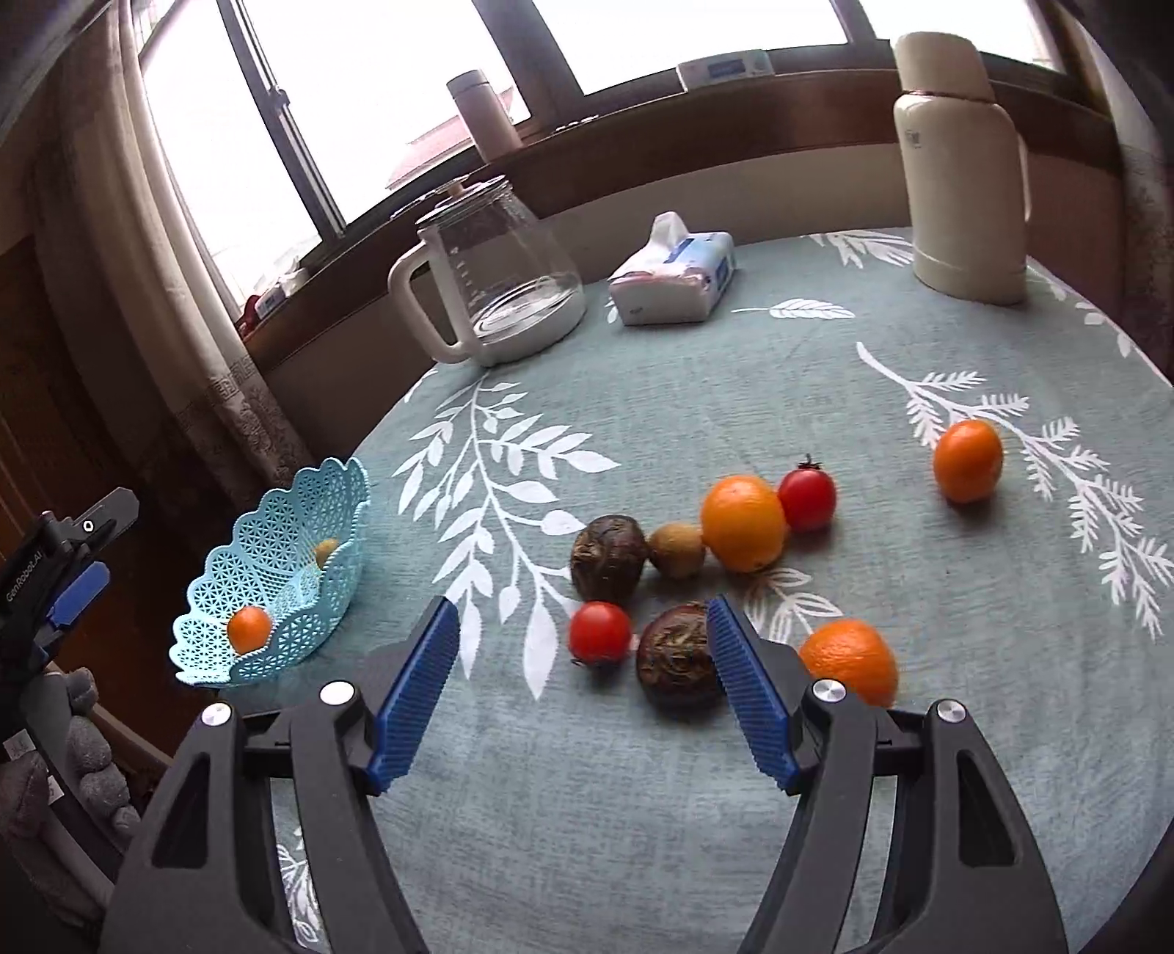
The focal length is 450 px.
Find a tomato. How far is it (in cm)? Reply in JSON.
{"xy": [600, 632], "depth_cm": 17.6}
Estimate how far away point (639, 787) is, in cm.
13.8
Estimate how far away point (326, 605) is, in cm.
21.6
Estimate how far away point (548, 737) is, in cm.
16.7
